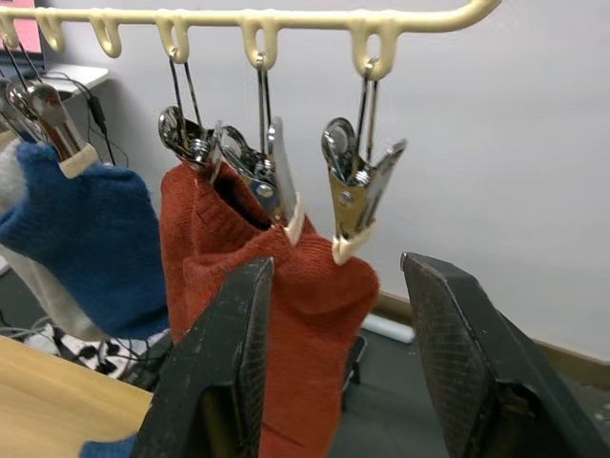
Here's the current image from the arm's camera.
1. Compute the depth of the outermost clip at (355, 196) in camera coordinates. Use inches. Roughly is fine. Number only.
5
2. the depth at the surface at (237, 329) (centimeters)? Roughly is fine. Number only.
7
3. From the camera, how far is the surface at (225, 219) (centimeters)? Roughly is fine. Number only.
16
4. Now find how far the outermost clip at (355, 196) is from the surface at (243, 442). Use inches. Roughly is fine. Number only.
3
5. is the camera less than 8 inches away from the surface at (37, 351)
no
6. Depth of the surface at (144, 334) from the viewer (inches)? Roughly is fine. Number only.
12
